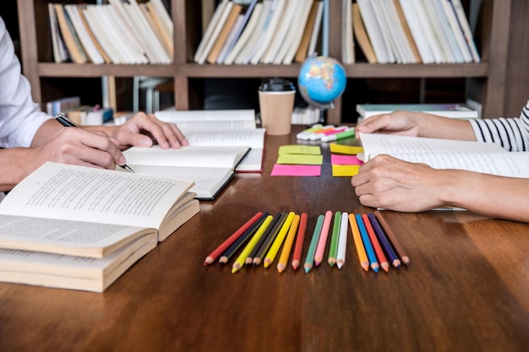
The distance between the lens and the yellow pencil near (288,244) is 1.09 metres.
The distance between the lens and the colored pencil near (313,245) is 1.09 metres.
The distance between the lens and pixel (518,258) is 1.07 metres.
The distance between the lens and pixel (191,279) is 1.03 metres.
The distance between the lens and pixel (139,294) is 1.00 metres.
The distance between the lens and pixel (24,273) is 1.01 metres.
